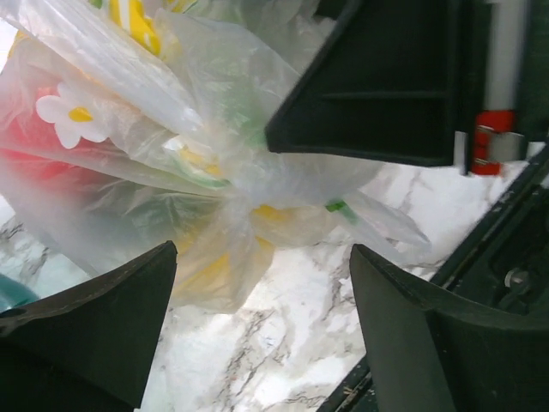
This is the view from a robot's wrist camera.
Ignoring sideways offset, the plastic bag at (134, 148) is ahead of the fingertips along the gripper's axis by 6 cm.
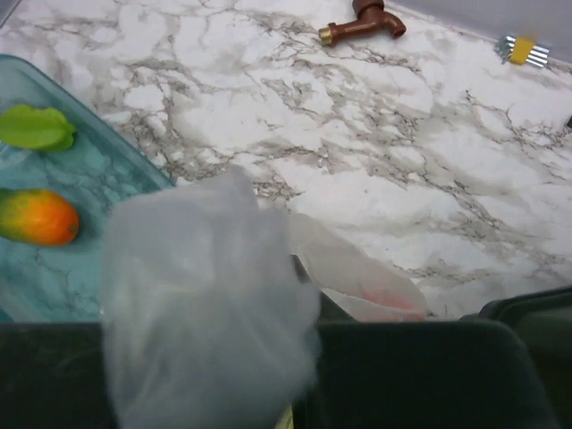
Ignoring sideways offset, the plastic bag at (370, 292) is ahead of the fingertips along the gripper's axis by 9 cm.
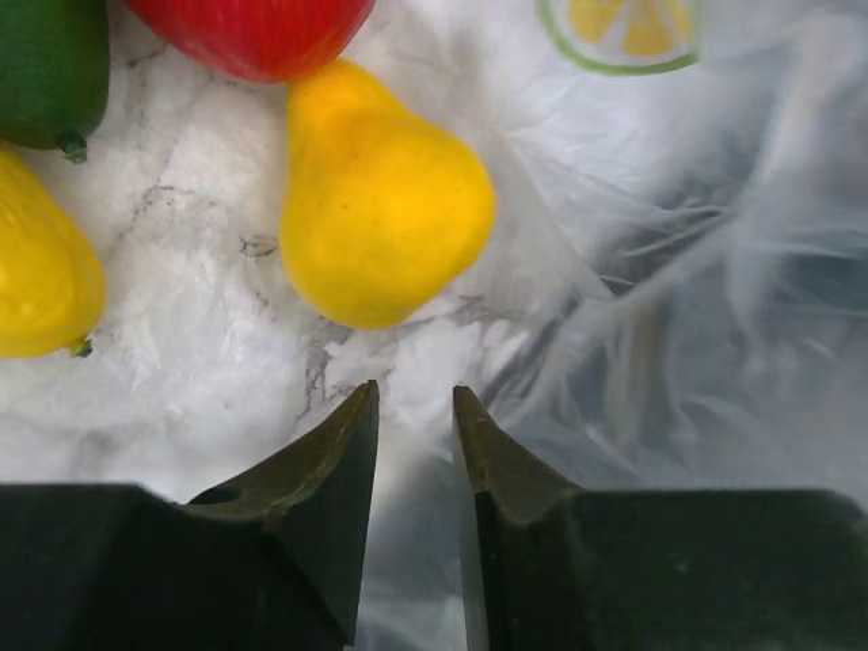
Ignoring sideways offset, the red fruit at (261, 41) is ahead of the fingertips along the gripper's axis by 6 cm.
